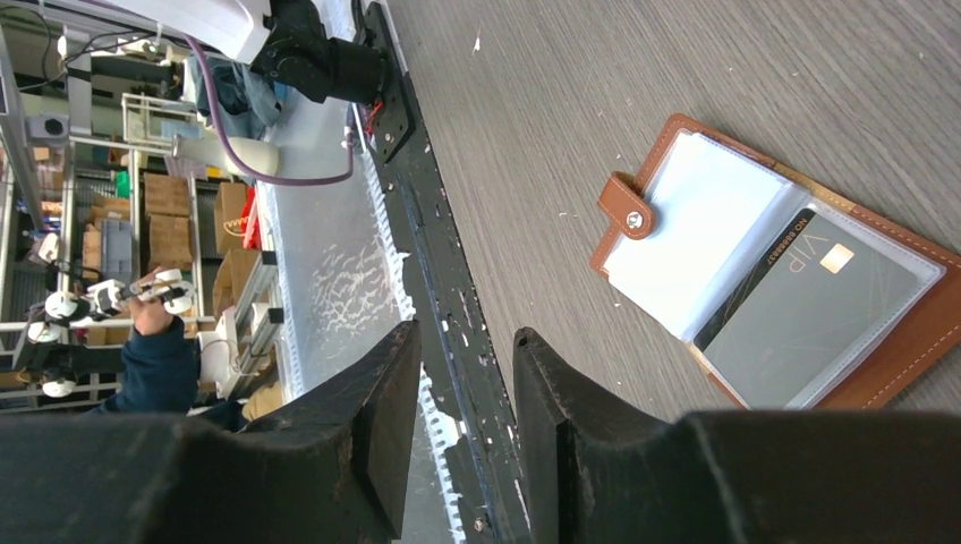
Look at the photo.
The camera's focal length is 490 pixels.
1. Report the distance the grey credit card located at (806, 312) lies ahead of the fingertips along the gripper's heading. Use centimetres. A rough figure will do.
Something like 4 centimetres.
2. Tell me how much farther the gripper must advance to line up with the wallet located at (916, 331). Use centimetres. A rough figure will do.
2 centimetres.
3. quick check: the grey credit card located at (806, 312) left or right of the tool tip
Right, I think.
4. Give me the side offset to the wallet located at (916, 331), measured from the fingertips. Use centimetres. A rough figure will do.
Looks like 17 centimetres right.
